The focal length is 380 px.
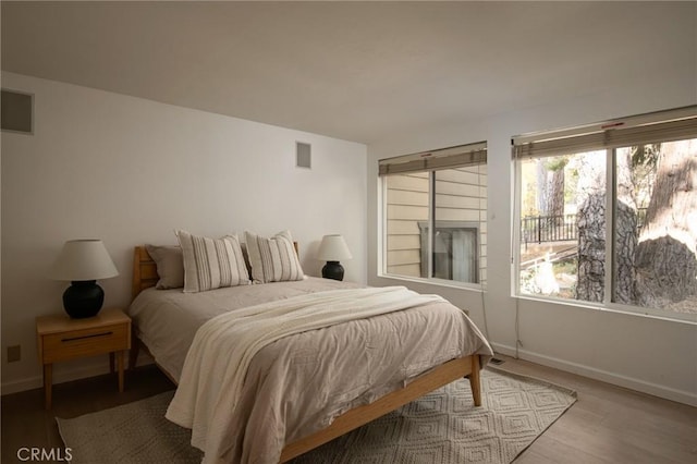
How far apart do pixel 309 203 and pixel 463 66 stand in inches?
92.8

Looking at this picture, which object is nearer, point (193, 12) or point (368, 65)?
point (193, 12)

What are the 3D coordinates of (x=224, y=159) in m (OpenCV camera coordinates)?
(-1.22, -0.72, 3.73)

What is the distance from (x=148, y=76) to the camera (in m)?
2.76

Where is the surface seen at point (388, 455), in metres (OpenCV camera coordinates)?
(0.21, 1.19, 2.00)

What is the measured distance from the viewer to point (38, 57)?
2.45m

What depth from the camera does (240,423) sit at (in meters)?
1.54

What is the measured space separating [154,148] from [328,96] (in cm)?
160

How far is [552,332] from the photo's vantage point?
10.8 feet

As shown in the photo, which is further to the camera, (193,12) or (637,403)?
(637,403)

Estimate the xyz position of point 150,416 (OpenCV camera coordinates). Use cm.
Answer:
(-123, 115, 235)

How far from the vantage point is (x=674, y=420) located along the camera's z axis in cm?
238

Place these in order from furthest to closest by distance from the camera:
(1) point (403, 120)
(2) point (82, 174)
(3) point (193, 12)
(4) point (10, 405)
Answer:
(1) point (403, 120) → (2) point (82, 174) → (4) point (10, 405) → (3) point (193, 12)

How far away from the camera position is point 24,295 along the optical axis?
274cm

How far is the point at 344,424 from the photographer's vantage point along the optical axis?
6.03ft

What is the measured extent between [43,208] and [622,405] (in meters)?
4.37

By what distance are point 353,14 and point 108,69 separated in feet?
6.00

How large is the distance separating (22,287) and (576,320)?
14.1 feet

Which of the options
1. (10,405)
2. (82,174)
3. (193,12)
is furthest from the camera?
(82,174)

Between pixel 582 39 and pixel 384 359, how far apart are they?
216 centimetres

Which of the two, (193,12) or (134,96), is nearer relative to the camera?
(193,12)

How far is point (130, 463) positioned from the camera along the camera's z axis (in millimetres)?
1914

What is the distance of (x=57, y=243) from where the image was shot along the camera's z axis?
286cm
